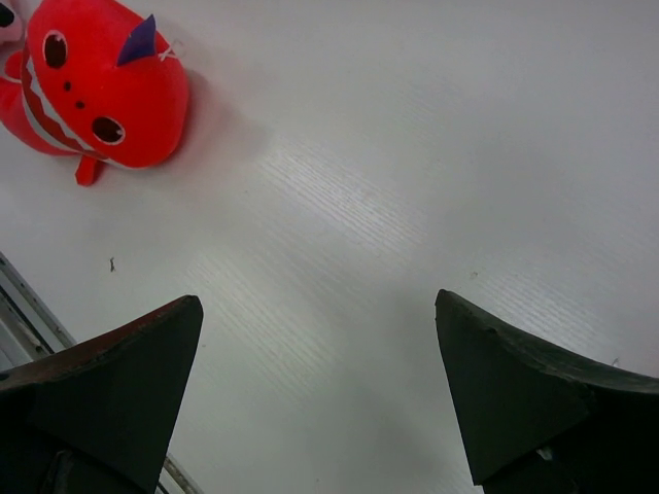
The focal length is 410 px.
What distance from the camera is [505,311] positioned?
25.2 centimetres

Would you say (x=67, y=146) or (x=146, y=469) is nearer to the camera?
(x=146, y=469)

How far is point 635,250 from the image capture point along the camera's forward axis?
0.236 m

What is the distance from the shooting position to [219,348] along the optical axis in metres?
0.304

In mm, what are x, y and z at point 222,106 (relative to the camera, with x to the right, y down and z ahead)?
(-91, -120, 340)

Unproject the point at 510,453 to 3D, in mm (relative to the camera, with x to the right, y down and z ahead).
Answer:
(39, 44, 88)

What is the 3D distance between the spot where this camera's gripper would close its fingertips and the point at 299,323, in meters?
0.145

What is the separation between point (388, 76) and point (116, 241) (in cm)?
26.2

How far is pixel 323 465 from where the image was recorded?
0.268 metres

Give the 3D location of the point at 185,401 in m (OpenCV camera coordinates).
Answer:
(-0.110, 0.114, 0.305)

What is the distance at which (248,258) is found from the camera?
30.9 centimetres

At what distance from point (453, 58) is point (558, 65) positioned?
2.70 inches

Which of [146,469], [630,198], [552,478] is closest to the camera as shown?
[552,478]

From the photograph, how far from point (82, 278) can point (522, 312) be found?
1.152 feet

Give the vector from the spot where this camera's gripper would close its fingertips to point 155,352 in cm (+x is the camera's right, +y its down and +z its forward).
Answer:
(-4.3, 0.9, -3.9)

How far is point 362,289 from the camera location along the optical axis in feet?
0.917

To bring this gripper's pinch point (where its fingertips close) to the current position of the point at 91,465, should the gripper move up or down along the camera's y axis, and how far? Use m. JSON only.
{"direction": "down", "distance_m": 0.024}

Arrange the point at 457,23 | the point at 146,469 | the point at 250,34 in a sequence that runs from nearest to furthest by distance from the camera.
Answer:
1. the point at 146,469
2. the point at 457,23
3. the point at 250,34

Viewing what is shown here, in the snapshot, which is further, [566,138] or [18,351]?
[18,351]

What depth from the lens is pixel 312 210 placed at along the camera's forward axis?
0.300 meters

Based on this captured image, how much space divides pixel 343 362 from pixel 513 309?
0.375 ft

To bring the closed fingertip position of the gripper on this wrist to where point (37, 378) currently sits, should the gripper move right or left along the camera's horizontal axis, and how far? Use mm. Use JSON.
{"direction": "left", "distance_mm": 49}

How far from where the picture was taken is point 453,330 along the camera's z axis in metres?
0.126

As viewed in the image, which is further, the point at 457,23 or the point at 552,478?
the point at 457,23

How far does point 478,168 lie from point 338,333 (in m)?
0.146

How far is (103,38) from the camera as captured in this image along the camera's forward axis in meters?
0.264

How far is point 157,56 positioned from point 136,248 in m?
0.153
